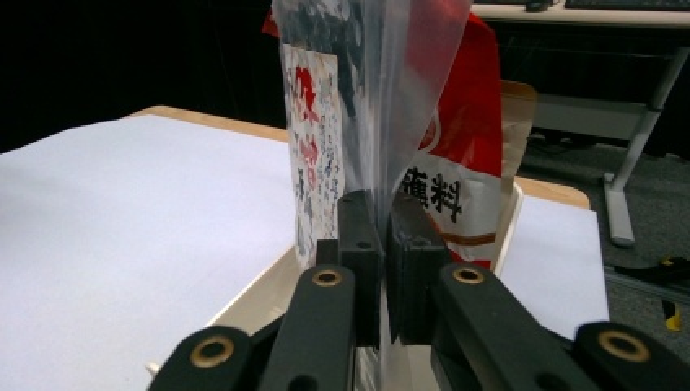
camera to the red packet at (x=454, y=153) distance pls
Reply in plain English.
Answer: Seen from the camera, the red packet at (x=454, y=153) lies at a depth of 19.3 cm.
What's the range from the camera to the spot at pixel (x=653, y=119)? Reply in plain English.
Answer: In this image, the depth of the spot at pixel (x=653, y=119) is roughly 132.8 cm.
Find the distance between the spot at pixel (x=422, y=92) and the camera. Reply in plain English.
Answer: In camera coordinates, the spot at pixel (x=422, y=92) has a depth of 9.7 cm.
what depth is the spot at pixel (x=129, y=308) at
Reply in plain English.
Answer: In this image, the depth of the spot at pixel (x=129, y=308) is roughly 28.6 cm.
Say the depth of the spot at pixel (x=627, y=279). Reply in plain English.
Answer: Relative to the camera, the spot at pixel (x=627, y=279) sits at a depth of 111.9 cm.
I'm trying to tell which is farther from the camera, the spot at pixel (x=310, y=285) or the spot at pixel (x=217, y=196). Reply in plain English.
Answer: Of the pair the spot at pixel (x=310, y=285) and the spot at pixel (x=217, y=196), the one farther out is the spot at pixel (x=217, y=196).
